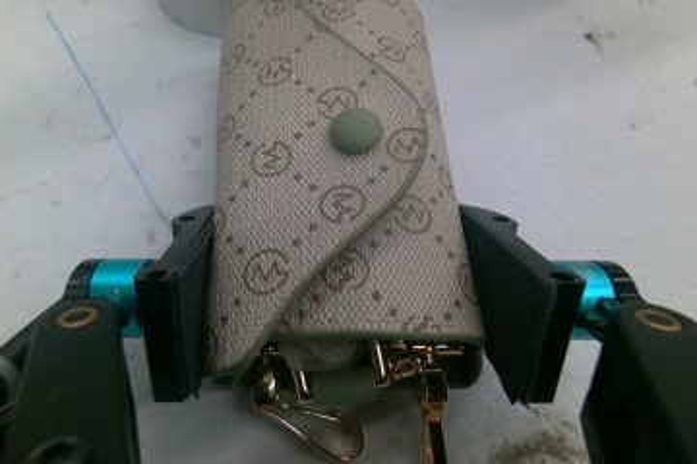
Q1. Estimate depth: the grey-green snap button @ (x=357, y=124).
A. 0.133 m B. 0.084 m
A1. B

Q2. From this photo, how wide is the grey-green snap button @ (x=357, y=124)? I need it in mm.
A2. 10 mm.

